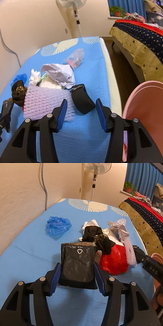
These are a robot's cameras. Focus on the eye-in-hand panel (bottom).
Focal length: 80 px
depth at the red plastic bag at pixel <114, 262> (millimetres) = 150
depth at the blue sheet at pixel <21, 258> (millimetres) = 149
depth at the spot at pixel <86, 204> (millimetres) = 441
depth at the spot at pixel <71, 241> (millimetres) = 214
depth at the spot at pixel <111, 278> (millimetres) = 76
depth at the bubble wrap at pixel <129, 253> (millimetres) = 133
